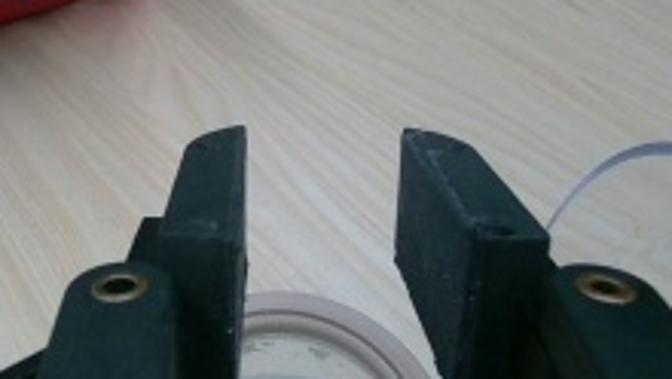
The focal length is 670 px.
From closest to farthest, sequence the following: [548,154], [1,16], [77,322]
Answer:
[77,322] < [548,154] < [1,16]

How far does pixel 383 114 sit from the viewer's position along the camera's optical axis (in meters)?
0.35

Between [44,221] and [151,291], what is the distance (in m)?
0.25

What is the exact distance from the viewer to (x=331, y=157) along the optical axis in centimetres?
32.8

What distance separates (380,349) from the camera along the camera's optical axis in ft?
0.54

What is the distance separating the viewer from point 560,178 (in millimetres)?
330

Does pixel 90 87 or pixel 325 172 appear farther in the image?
pixel 90 87

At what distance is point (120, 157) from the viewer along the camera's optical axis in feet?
1.05

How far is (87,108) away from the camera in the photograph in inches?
13.33

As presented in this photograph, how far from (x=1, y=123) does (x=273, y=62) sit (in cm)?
14.9

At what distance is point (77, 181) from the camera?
307 mm

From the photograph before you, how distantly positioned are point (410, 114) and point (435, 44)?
6.3 centimetres

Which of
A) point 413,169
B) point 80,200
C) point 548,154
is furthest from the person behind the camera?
point 548,154

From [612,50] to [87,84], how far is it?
29.9cm

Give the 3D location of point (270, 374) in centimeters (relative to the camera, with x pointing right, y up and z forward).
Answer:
(-1.8, -4.8, 17.7)

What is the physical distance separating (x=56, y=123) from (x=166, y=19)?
10.0 cm

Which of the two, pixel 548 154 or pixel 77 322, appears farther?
pixel 548 154

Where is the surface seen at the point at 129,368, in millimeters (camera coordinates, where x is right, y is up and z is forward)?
(-18, -16, 58)

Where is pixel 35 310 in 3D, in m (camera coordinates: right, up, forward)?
(-0.124, -0.050, 0.265)

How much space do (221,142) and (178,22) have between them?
309 millimetres

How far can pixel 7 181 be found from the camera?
0.30m

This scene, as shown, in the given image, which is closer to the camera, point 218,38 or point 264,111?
point 264,111

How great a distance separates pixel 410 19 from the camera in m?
0.40
